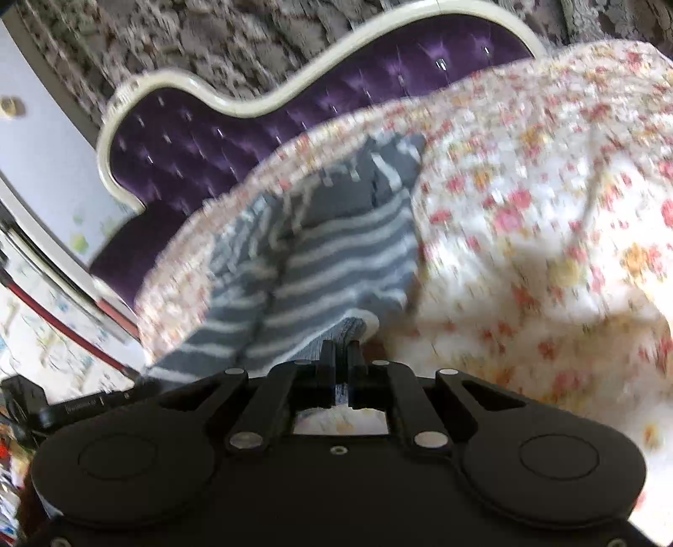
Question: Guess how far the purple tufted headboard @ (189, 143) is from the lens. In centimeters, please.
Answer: Approx. 82.0 cm

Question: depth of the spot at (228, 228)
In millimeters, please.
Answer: Approx. 630 mm

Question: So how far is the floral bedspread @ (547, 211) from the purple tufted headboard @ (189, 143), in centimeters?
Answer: Approx. 94.0 cm

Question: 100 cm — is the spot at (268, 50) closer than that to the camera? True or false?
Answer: True

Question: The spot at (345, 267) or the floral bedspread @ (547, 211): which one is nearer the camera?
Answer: The floral bedspread @ (547, 211)

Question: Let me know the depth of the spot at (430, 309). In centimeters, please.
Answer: Approx. 24.6 cm

